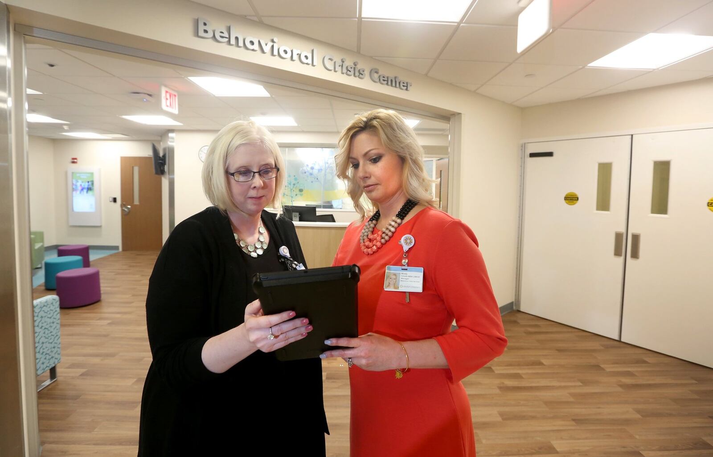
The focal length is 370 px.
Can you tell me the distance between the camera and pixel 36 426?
2.24 metres

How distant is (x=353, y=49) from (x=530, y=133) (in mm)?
3086

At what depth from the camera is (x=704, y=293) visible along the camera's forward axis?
381 cm

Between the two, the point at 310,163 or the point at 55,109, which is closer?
the point at 55,109

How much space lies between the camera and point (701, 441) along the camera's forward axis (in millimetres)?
2549

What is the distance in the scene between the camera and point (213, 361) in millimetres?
916

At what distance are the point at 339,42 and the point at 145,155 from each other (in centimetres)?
860

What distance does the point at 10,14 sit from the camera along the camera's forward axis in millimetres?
2002

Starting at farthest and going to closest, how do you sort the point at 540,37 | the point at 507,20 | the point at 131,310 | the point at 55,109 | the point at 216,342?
the point at 55,109 > the point at 131,310 > the point at 507,20 > the point at 540,37 > the point at 216,342

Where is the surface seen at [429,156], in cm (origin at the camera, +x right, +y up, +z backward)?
(181, 178, -908)

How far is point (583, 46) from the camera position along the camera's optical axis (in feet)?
10.0

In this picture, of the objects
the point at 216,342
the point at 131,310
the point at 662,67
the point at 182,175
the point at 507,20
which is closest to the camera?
the point at 216,342

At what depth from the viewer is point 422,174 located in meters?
1.25

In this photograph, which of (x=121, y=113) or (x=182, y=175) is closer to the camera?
(x=121, y=113)

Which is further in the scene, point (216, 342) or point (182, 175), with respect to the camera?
point (182, 175)

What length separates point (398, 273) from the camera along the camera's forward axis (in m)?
1.10

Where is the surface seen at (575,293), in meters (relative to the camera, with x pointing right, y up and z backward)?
(2.86, -0.85, -4.79)

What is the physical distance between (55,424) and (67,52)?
324 cm

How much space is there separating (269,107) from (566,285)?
5.05 meters

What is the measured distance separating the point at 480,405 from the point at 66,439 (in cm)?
295

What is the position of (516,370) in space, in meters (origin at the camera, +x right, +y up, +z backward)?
(1.54, -1.37, -3.54)

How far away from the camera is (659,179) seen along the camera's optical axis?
406cm

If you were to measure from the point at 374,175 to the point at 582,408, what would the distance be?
114 inches
